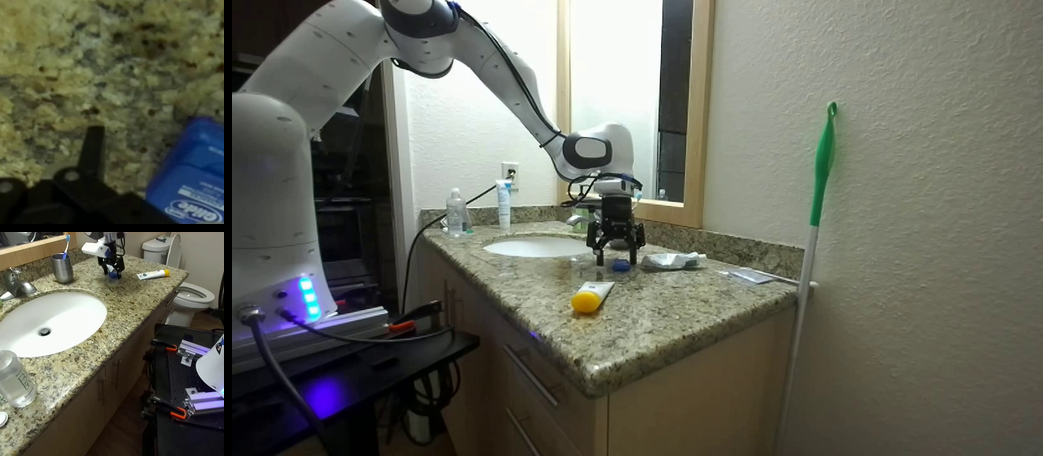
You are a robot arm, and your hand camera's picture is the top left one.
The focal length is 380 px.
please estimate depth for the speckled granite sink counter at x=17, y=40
14.6 centimetres
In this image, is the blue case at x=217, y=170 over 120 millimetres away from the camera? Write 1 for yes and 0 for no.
1
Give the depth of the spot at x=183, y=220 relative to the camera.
16.3 centimetres
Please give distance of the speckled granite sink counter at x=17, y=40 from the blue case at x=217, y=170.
9.2 centimetres
